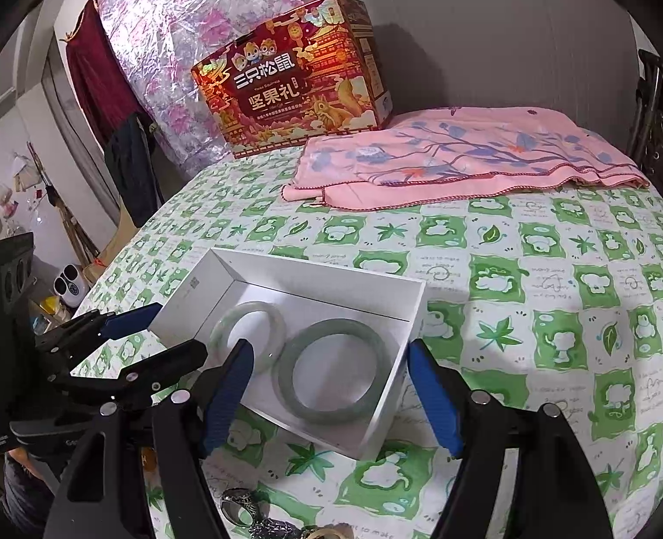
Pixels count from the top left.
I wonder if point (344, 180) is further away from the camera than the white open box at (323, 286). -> yes
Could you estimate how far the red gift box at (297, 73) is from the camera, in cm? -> 40
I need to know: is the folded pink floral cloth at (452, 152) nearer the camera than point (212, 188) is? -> yes
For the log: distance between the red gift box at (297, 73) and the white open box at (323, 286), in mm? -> 437
